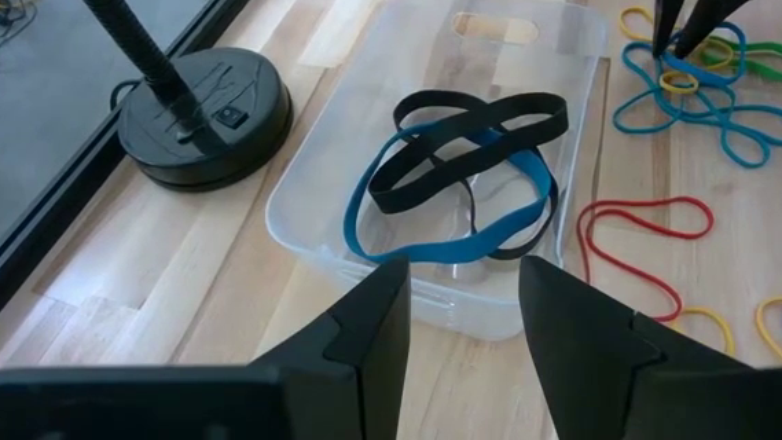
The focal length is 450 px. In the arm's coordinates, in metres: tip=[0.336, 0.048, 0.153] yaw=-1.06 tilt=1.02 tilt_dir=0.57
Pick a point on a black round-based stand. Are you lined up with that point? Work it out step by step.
Black round-based stand: at (199, 139)
Where the gripper would land if it went straight down: (473, 414)
Gap right in the image ≈ -0.181 m
Gap up in the image ≈ 0.172 m
Image right, in the arm's axes = (cos(yaw), sin(yaw)) = (cos(-1.06), sin(-1.06)) = (0.489, -0.872)
Image up, in the arm's axes = (-sin(yaw), cos(yaw)) = (0.872, 0.489)
Move = gap right · image right + gap up · image up = -0.181 · (0.489, -0.872) + 0.172 · (0.872, 0.489) = (0.061, 0.242) m
Goal = tip + move = (0.336, 0.048) + (0.061, 0.242) = (0.397, 0.290) m
Length of the move = √(0.061² + 0.242²) = 0.250 m
Lined up (within 0.02 m)? 0.250 ≥ 0.02, so no
